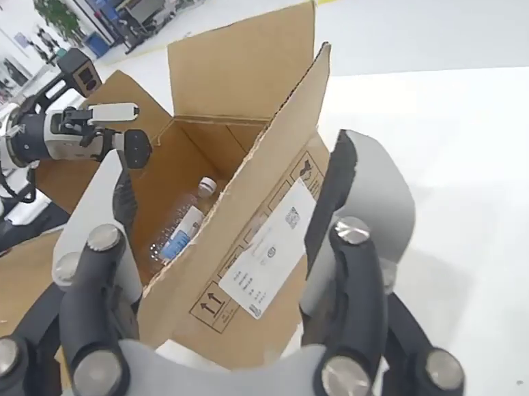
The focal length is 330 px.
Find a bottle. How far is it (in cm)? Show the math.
Location: (161, 246)
Edge pixels: (153, 270), (211, 179)
Span in the image = sqrt((211 - 153)^2 + (270 - 179)^2) = 108 px
True span ≈ 16.8 cm
Depth = focal length * true span / span in the image = 330 * 16.8 / 108 = 51.3 cm
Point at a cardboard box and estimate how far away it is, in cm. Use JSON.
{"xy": [249, 88], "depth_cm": 39.3}
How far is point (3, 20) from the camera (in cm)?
643.0
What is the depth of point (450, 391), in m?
0.064
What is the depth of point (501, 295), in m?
0.274
